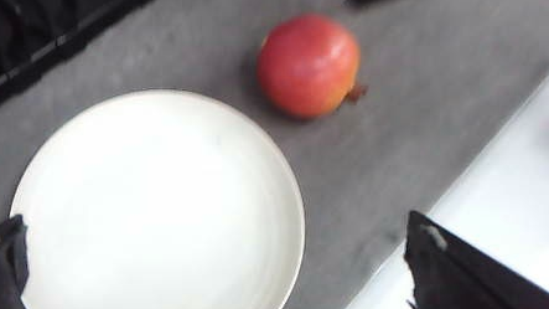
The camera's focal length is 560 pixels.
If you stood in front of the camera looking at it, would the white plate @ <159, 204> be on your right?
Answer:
yes
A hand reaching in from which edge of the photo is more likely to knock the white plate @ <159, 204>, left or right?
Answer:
left
